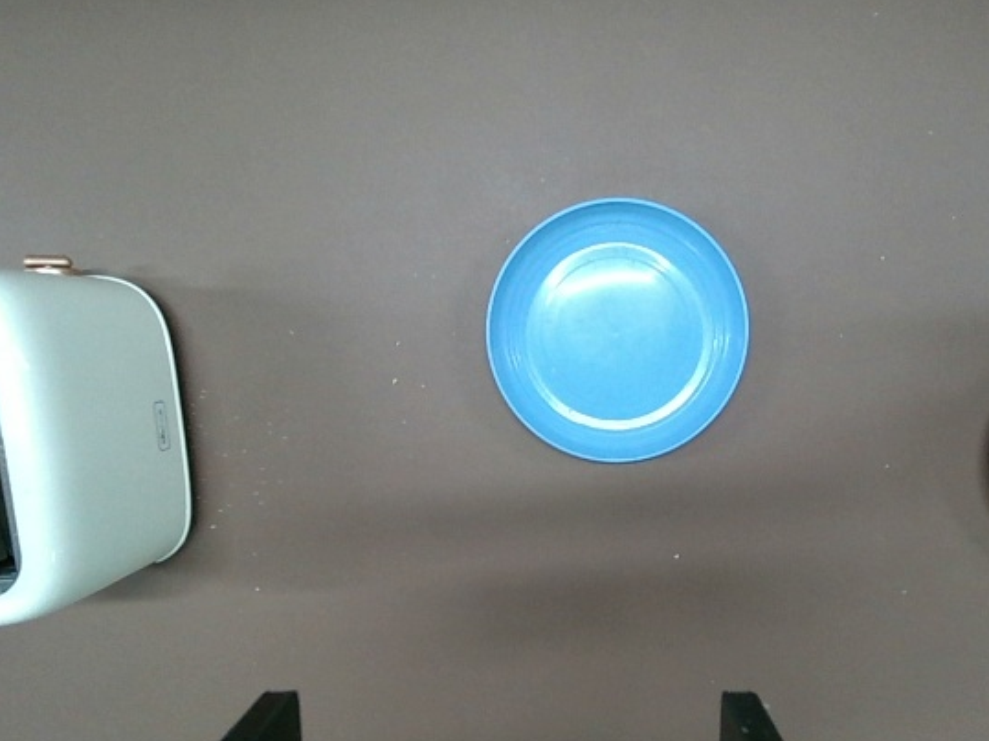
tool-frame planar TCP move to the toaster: 29.3 cm to the left; 2.5 cm up
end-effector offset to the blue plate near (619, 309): 5.7 cm to the right; 12.7 cm up; 39.7 cm forward
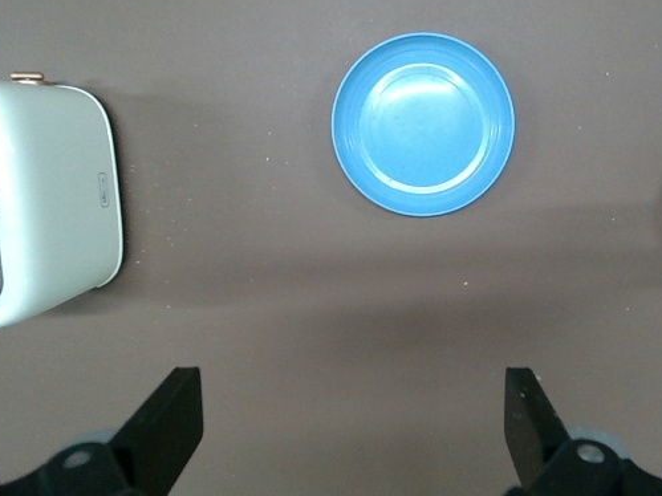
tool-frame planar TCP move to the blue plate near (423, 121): 5.0 cm to the right; 9.5 cm up
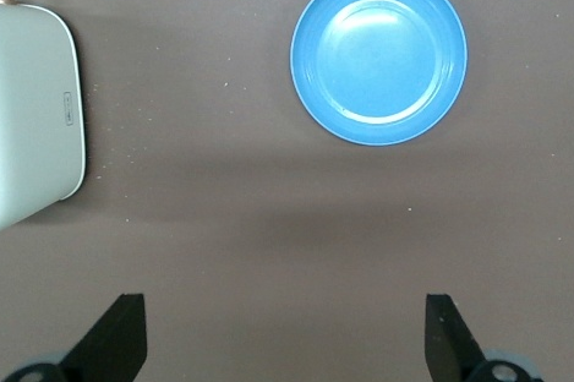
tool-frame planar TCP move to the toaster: 27.4 cm to the left; 6.3 cm up
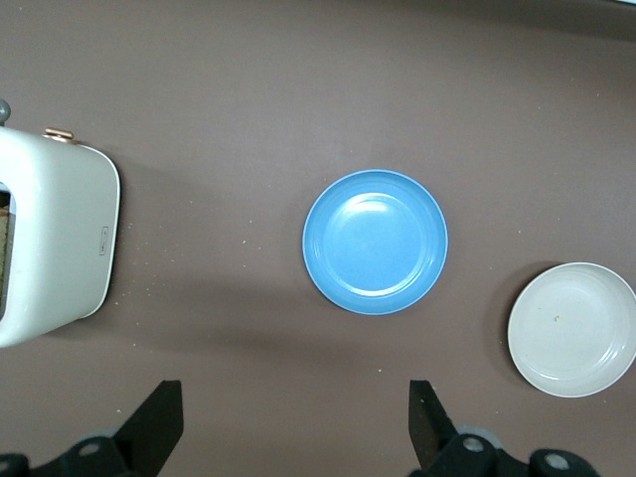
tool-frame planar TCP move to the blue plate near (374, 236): 8.3 cm to the right; 3.9 cm up
